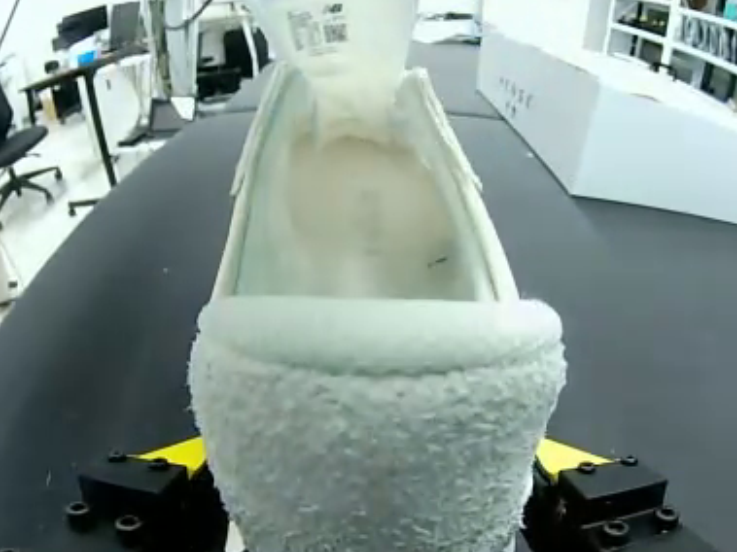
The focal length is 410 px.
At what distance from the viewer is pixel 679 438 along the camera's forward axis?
13.5cm

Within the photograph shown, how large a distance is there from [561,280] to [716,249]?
0.644 ft

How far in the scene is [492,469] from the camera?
0.061m

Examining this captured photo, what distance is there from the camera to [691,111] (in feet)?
0.804

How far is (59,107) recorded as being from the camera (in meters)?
3.212

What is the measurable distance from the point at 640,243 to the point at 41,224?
245.5cm

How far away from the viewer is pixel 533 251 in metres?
0.242

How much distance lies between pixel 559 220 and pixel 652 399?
0.511ft

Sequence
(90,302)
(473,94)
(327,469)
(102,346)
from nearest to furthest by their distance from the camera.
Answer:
(327,469)
(102,346)
(90,302)
(473,94)

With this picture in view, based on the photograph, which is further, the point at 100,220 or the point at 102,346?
the point at 100,220

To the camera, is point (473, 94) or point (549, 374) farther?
point (473, 94)

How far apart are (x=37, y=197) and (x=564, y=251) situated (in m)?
2.832

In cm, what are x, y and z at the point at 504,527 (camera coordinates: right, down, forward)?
(2.8, 5.3, 7.1)

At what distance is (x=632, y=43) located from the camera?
11.729 feet

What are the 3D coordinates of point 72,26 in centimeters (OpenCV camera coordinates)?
(-316.1, -270.4, 293.0)

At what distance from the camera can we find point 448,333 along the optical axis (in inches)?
2.21

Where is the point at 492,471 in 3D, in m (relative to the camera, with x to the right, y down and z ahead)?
(0.021, 0.033, 0.061)

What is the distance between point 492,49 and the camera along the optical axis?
501 mm

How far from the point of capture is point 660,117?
0.253 metres

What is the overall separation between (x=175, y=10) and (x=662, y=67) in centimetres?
360.8

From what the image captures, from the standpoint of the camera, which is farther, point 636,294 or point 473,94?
point 473,94

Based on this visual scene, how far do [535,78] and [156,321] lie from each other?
1.320 feet

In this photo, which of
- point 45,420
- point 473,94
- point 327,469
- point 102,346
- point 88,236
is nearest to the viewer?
point 327,469
